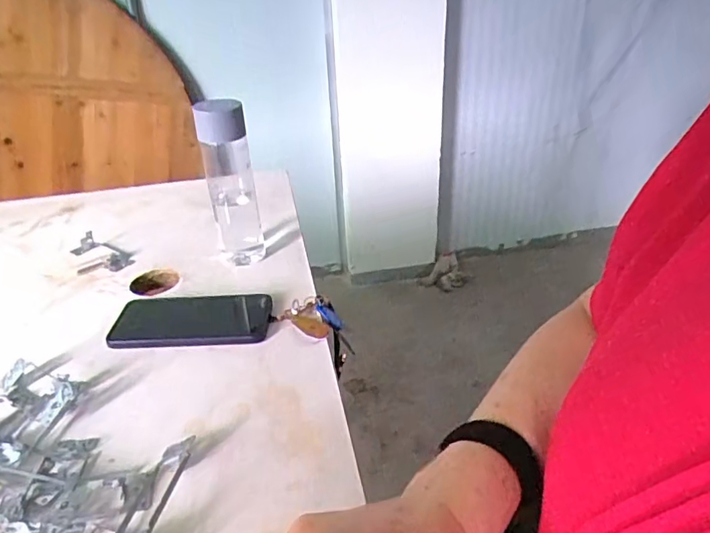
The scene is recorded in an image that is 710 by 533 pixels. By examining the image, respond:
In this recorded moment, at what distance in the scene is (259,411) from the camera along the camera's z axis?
46.1 cm

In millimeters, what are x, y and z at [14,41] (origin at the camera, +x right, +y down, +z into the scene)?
(-831, -549, 1307)

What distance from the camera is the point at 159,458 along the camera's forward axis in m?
0.43

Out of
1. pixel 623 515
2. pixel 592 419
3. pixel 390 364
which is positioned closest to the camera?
pixel 623 515

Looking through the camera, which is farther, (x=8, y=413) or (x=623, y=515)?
(x=8, y=413)

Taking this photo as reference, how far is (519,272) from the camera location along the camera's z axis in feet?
5.97

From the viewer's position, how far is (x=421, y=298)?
5.847 ft

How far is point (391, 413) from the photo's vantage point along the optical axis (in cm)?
137.0

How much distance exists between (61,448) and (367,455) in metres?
0.92

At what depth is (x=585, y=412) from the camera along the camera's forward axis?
255mm

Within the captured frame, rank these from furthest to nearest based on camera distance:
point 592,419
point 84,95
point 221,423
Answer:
point 84,95 > point 221,423 > point 592,419

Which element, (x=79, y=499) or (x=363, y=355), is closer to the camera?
(x=79, y=499)

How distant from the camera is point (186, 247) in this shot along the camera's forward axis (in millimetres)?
717

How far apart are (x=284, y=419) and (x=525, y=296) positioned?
4.583 ft

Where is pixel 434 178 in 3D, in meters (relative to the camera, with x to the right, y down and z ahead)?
(0.239, -0.263, 1.608)

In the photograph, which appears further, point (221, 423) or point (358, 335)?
point (358, 335)

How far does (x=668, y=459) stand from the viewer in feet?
0.65

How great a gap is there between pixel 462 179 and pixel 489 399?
139.3 centimetres

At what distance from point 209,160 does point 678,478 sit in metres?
0.58

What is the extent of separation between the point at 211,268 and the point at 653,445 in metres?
0.53

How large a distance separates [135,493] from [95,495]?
2.8cm

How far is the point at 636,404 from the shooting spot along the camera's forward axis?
0.749 ft

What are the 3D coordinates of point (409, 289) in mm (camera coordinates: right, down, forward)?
(182, 78, 1800)
